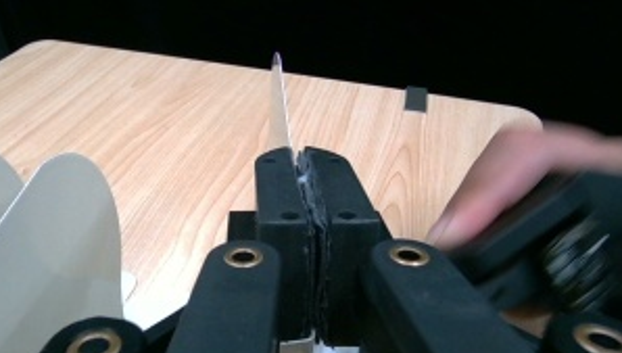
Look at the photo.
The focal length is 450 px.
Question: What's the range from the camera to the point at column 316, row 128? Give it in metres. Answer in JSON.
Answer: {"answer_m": 0.428}

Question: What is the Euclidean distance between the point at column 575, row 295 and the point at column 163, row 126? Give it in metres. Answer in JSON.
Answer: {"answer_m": 0.367}

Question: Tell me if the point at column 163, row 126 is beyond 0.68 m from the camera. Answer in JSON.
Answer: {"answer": false}

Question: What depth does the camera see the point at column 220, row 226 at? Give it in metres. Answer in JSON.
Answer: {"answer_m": 0.322}

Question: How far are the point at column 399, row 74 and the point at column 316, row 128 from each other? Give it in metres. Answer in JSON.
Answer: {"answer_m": 0.418}

